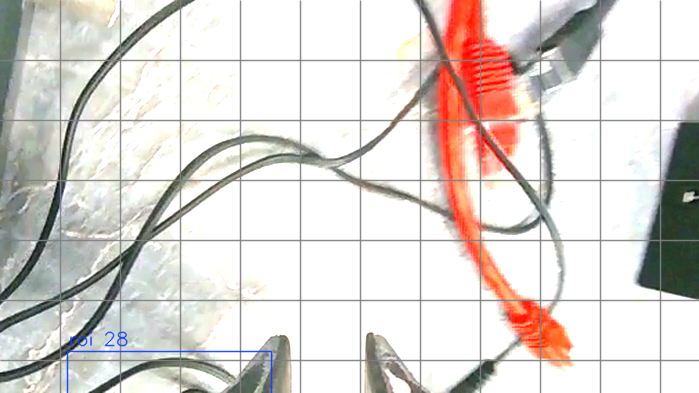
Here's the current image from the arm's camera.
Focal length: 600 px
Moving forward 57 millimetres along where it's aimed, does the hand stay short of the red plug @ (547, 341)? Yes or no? No.
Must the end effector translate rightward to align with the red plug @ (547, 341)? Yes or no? Yes.
